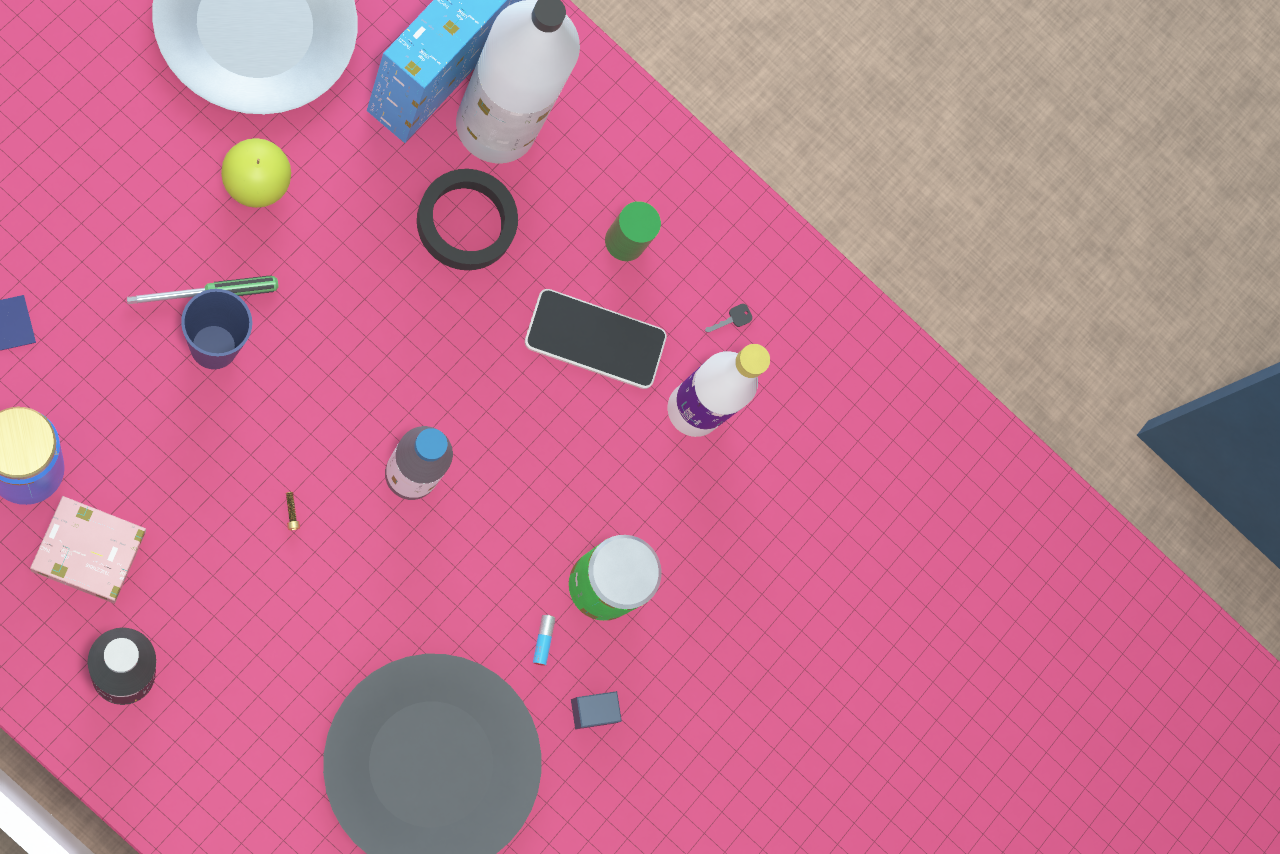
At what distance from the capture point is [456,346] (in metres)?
2.175

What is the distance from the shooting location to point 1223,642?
230.5 cm

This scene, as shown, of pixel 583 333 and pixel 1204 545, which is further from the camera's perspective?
pixel 1204 545

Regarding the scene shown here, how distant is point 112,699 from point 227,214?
51.3cm

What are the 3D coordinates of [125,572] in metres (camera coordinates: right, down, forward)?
(-0.500, 0.141, 2.027)

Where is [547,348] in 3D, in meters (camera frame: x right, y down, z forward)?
(-0.097, -0.082, 2.188)

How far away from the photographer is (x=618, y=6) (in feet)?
10.126

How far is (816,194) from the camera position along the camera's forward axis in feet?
10.163

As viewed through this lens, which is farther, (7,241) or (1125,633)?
(1125,633)

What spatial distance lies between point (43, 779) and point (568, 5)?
1216mm

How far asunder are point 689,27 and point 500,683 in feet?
4.397

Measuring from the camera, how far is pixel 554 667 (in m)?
2.130

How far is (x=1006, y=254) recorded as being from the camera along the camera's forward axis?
10.330ft

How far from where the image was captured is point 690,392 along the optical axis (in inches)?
83.48

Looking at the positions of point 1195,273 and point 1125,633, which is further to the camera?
point 1195,273

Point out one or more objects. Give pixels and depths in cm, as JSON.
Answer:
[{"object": "bottle", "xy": [418, 462], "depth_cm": 200.3}]

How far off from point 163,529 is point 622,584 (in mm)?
459

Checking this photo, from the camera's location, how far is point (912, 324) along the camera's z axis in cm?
229.7
